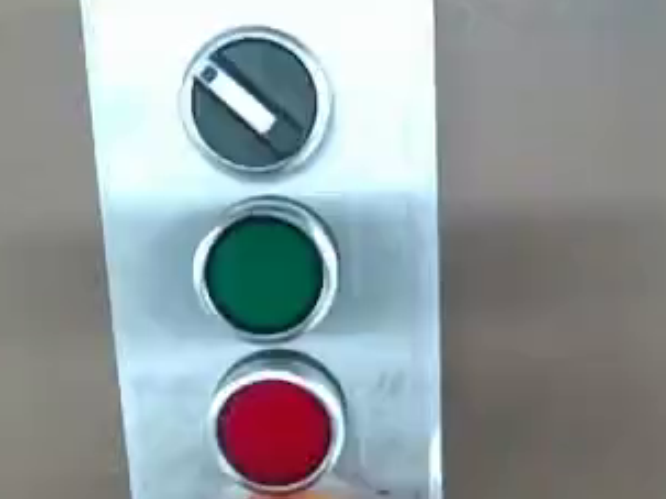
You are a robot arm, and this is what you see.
Ranking the spot at (119,326) and the spot at (495,126) by distance from the camera, which comes out farther? Answer: the spot at (495,126)
Now find how far the spot at (286,464) is from the spot at (524,460). Answer: 4.2 inches
Which object, the spot at (251,229) or the spot at (524,460), has more distance to the camera? Answer: the spot at (524,460)
